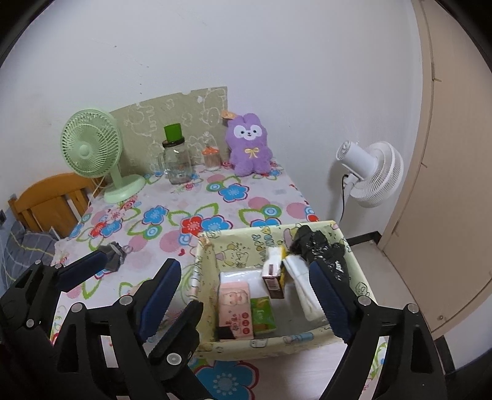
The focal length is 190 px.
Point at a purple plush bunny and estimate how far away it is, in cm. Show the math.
Location: (249, 145)
Opposite edges: (230, 149), (267, 141)
Size in the image = √((267 − 230)² + (149 − 141)²) = 38 px
Real size ≈ 12.2 cm
Distance from the camera = focal length × real size ÷ size in the image = 190 × 12.2 ÷ 38 = 61.0 cm
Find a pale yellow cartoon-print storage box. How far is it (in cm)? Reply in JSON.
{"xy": [277, 343], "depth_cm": 13.4}
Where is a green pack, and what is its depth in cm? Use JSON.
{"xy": [261, 314], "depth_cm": 21.6}
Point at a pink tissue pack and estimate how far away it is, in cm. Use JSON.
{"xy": [235, 305], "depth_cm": 22.4}
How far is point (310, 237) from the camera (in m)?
0.21
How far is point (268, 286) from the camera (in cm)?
23.1
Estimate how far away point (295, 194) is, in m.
0.50
